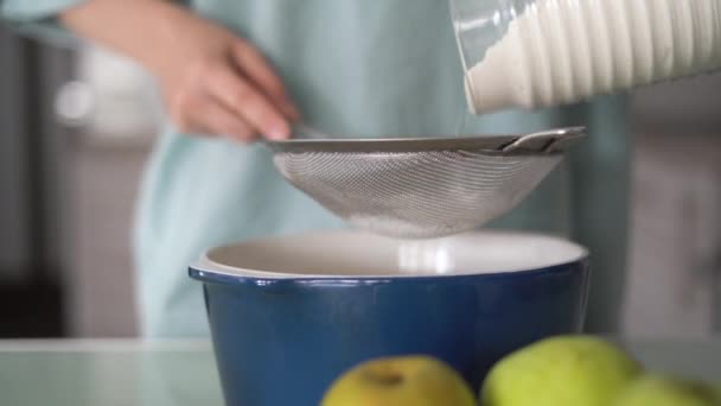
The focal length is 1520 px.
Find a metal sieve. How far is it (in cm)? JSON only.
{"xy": [421, 177], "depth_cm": 92.7}
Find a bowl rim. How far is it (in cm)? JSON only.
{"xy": [269, 277], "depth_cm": 82.8}
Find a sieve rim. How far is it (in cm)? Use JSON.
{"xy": [421, 144], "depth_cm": 87.9}
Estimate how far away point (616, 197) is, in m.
1.26
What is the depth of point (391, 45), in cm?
117.8
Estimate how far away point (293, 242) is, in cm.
101.4
